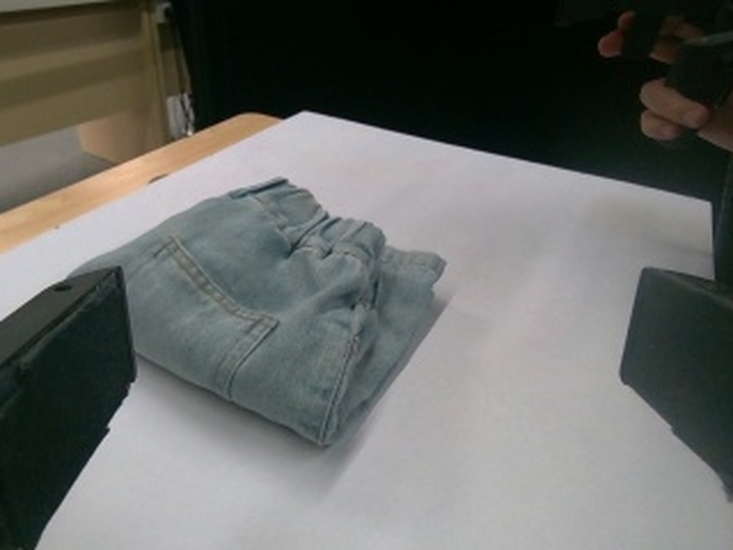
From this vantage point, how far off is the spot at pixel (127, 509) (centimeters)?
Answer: approximately 22.1 centimeters
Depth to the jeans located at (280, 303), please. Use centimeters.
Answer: approximately 27.9 centimeters
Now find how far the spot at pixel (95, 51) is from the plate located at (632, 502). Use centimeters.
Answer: I can't spot any plate.
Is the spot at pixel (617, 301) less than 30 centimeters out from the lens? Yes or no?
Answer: no
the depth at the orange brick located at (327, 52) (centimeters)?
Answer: I can't answer that: there isn't an orange brick in the photo.
